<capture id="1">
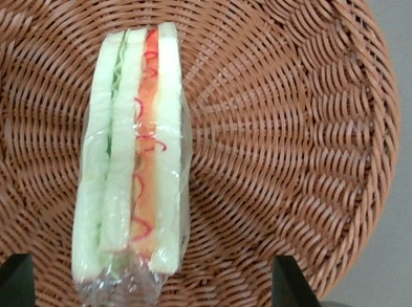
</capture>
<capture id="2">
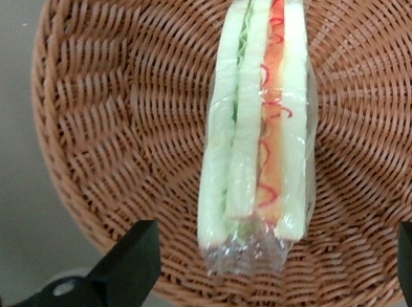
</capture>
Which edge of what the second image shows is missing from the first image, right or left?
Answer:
left
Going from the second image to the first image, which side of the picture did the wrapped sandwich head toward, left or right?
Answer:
left
